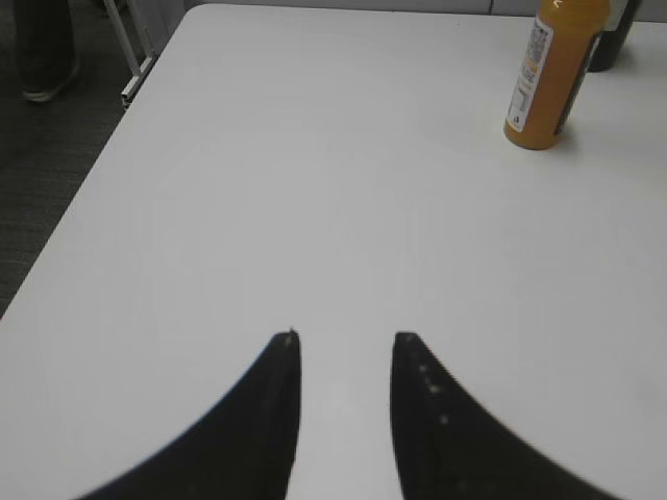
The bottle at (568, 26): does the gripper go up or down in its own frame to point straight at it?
up
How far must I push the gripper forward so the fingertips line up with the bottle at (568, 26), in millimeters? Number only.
337
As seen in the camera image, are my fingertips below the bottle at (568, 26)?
yes
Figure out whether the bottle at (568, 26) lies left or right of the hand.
right
